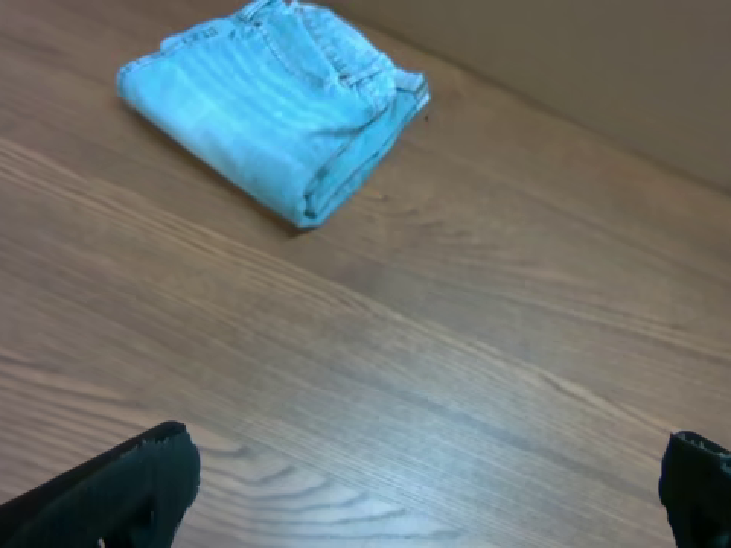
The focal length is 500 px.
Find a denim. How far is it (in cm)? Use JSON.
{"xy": [270, 89], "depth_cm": 49.8}
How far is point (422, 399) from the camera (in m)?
0.44
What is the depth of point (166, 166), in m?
0.48
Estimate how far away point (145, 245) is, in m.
0.43
